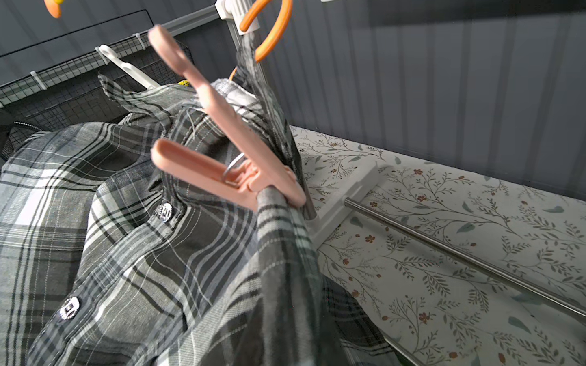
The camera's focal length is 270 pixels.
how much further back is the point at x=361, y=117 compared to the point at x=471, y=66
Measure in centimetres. Looks like 23.9 centimetres.
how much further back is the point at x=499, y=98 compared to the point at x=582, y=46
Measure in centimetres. Looks like 10.0 centimetres.
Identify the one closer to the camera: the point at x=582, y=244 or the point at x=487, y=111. The closer one is the point at x=582, y=244.
